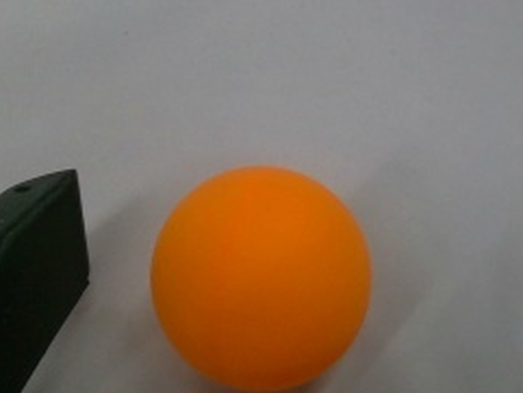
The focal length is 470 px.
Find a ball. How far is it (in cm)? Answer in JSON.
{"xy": [263, 276], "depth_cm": 7.3}
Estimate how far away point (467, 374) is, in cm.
10.8
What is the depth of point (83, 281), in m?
0.101
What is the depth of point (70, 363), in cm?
9.5
